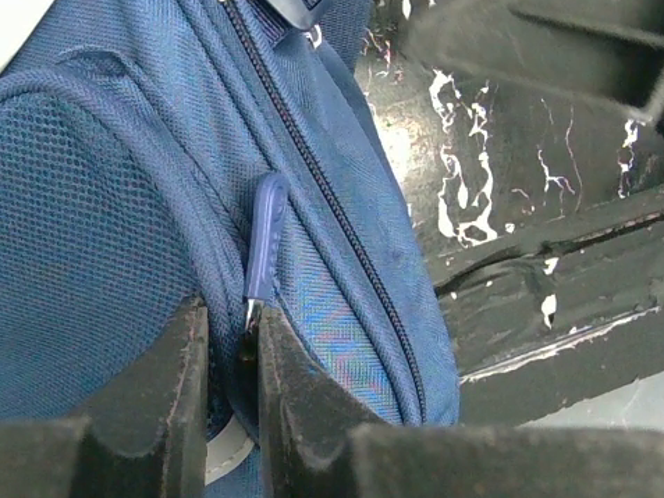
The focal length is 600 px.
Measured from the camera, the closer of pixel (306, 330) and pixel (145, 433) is pixel (145, 433).
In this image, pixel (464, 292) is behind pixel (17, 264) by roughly 282mm.
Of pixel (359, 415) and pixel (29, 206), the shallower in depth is pixel (359, 415).
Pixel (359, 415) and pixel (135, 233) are 75mm apart.
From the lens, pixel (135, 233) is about 132mm away.
